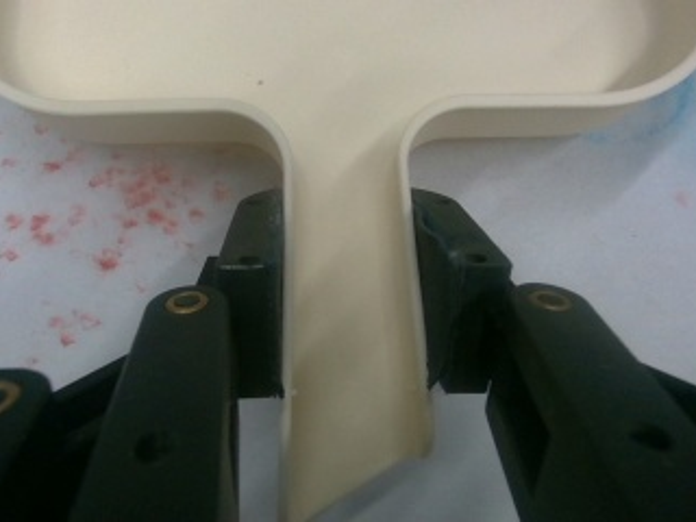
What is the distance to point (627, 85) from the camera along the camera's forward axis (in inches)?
4.48

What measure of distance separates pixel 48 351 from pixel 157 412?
0.08 meters

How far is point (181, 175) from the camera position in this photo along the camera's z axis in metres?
0.12

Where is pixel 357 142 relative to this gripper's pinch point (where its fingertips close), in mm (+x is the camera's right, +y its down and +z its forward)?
(4, -23, 3)

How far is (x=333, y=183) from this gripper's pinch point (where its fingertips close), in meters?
0.01

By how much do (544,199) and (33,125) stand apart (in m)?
0.14

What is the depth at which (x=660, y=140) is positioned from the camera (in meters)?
0.13

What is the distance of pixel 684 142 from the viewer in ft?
0.43

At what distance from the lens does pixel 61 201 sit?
11.9cm

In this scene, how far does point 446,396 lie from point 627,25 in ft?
0.34

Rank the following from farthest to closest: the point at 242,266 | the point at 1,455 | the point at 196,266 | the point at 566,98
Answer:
the point at 196,266 > the point at 566,98 > the point at 242,266 > the point at 1,455

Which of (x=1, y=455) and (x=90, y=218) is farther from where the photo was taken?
(x=90, y=218)

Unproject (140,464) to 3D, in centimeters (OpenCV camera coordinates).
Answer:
(-2.1, 2.0, 4.6)

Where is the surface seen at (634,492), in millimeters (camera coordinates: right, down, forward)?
(27, 22, 46)

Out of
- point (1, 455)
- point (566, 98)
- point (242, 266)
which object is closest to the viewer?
point (1, 455)

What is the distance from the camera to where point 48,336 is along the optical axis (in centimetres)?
11.4

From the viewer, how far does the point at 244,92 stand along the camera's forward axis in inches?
4.48

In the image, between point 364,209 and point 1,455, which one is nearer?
point 1,455

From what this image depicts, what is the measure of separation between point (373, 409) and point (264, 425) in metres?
0.03

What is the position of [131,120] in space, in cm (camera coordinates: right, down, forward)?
(-4.4, -2.9, 9.4)

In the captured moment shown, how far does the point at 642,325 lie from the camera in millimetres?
123

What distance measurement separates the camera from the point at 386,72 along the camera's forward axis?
4.58 inches

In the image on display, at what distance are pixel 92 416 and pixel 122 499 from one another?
0.03m

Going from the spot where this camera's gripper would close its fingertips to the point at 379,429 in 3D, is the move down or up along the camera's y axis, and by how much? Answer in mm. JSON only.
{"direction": "down", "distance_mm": 39}

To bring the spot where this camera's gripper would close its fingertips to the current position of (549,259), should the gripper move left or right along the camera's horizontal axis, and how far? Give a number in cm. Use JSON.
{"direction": "right", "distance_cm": 5.3}

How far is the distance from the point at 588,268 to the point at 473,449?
2.15 inches
